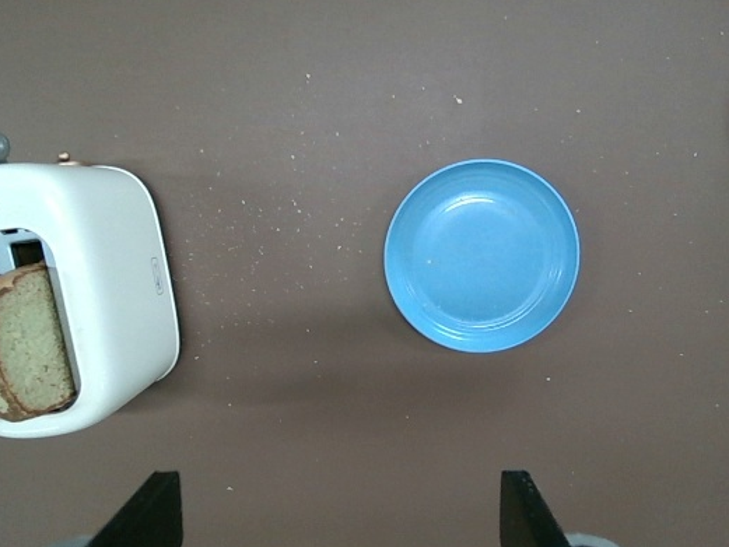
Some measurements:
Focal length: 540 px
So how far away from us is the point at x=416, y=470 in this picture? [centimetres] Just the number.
61.0
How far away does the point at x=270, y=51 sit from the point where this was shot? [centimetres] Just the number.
54.9
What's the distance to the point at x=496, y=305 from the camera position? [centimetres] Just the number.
57.1
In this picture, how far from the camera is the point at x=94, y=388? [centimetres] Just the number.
43.8
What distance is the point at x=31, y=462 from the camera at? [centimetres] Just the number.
62.4
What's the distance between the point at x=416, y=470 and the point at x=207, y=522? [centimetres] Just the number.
25.0
